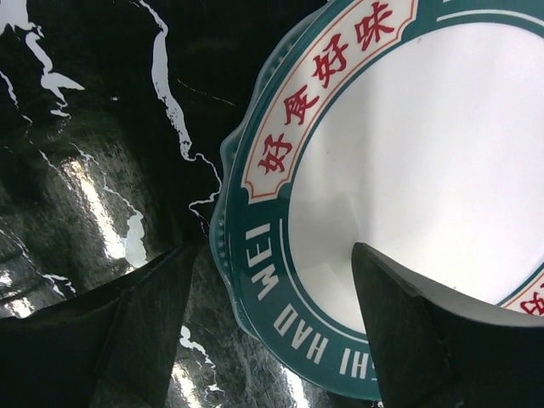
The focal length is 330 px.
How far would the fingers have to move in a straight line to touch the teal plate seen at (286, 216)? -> 2.5 cm
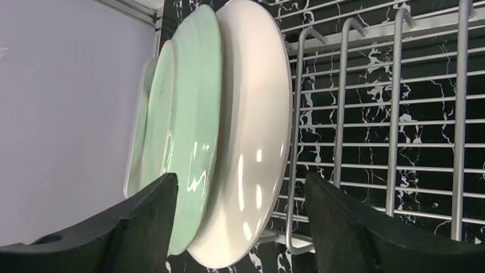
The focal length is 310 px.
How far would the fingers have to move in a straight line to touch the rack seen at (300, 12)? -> 41.5 cm
